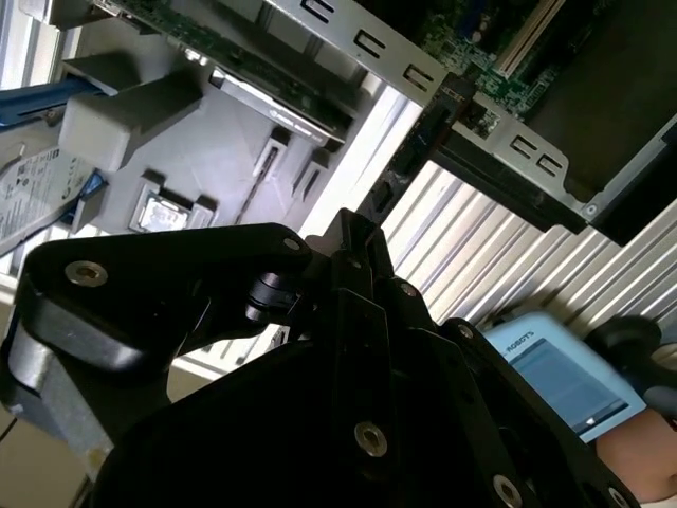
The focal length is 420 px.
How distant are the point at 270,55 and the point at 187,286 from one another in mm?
271

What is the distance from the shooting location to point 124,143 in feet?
0.65

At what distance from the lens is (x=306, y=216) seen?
370 mm

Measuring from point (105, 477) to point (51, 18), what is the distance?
21.9cm

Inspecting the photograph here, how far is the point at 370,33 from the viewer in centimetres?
15.1

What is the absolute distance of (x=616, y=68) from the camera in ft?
0.85

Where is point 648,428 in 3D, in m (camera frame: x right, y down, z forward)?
(0.441, 0.247, 0.586)

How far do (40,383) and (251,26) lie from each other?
0.29m

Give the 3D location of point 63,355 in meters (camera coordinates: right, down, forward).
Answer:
(-0.045, 0.017, 0.068)

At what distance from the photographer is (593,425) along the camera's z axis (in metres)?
0.47

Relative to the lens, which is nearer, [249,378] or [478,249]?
[249,378]

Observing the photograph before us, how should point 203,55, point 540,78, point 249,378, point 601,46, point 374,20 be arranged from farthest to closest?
point 540,78 > point 601,46 > point 203,55 > point 374,20 > point 249,378

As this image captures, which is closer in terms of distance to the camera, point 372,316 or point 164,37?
point 372,316

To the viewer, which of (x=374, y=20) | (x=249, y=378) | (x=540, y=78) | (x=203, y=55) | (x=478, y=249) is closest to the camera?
(x=249, y=378)

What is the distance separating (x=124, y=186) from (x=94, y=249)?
0.31 meters

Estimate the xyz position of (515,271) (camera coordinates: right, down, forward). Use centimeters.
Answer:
(17.2, 1.8, 40.3)

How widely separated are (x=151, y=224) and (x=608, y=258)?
42.2 centimetres

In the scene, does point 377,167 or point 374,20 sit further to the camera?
point 377,167

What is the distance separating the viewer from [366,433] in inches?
2.51

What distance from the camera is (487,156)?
0.19m

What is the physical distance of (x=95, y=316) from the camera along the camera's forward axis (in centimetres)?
6.6

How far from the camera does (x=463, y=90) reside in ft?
0.45

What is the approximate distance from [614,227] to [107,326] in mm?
209
